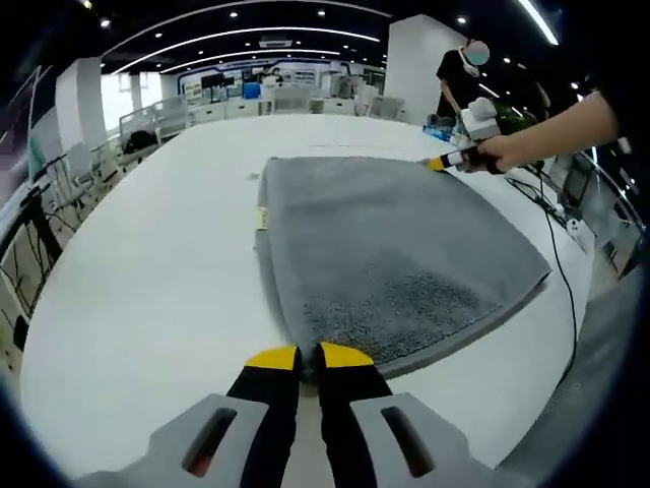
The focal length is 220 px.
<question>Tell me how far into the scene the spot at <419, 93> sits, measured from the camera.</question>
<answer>2.194 m</answer>
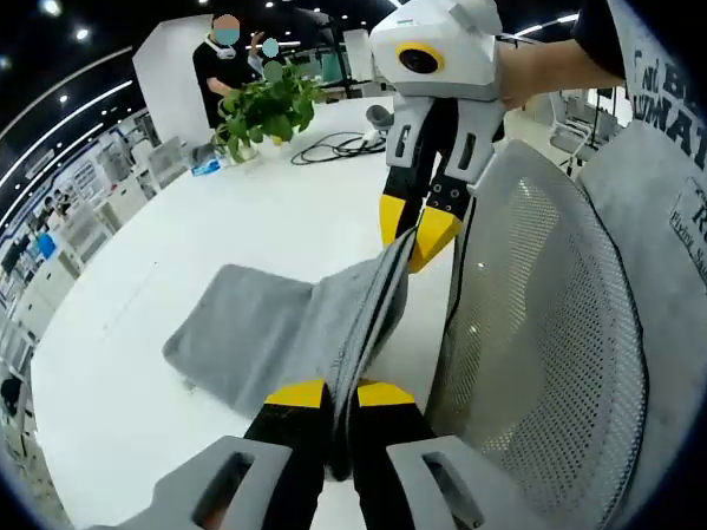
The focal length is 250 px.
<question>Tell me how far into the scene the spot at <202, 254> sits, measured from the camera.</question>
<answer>0.435 m</answer>
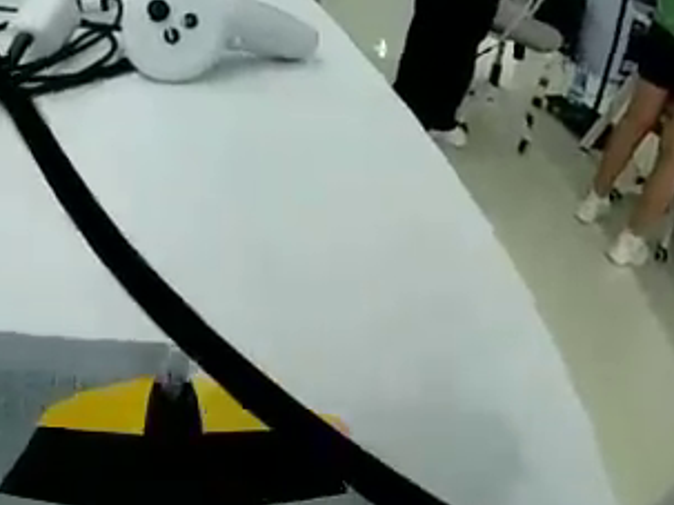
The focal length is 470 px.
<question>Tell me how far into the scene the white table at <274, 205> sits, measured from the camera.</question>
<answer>0.201 m</answer>
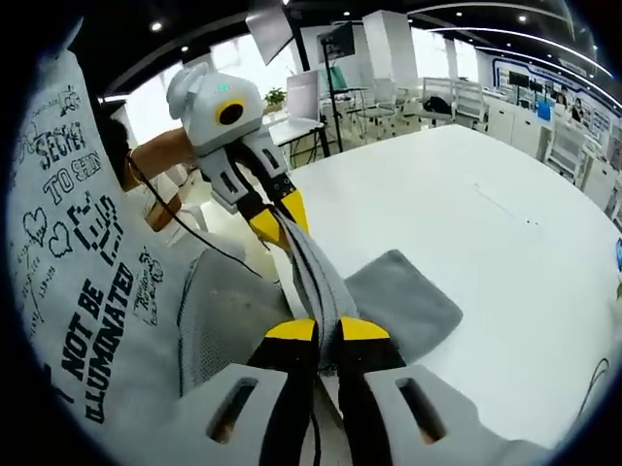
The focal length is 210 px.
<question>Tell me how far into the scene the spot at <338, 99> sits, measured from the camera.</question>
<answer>2.114 m</answer>
